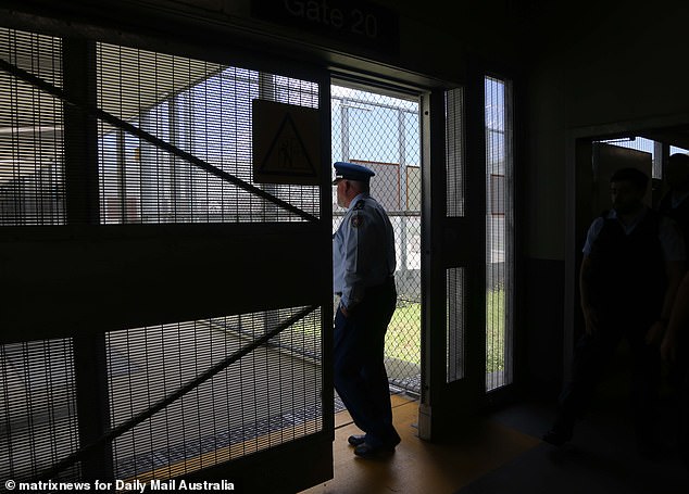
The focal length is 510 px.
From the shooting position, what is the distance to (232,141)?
2387mm

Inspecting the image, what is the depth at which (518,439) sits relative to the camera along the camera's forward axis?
3371 millimetres

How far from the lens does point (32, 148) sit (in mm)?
1905

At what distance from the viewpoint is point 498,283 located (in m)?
3.89

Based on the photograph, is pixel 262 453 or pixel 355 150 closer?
pixel 262 453

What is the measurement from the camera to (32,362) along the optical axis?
6.27 feet

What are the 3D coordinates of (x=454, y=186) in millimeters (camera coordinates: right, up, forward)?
(749, 413, 3480)

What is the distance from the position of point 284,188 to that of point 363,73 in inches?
33.9

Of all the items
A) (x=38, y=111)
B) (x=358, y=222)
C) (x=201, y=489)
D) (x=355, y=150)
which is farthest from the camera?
(x=355, y=150)

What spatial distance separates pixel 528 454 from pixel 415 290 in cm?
170

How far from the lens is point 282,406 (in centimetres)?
260

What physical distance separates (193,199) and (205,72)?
0.58 m

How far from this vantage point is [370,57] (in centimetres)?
270

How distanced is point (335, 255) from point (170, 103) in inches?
58.5

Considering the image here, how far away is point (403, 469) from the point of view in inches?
119

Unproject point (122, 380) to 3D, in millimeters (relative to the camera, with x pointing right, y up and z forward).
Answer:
(-914, -550, 2107)

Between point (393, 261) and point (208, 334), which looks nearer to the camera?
point (208, 334)

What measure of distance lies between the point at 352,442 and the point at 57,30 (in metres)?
2.75

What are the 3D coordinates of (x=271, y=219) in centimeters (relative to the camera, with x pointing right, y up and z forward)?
(-36, 13, 252)

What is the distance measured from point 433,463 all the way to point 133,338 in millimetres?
1942

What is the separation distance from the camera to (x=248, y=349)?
2434 mm

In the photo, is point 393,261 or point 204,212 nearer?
point 204,212

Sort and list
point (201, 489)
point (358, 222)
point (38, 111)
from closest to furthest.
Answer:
point (38, 111), point (201, 489), point (358, 222)
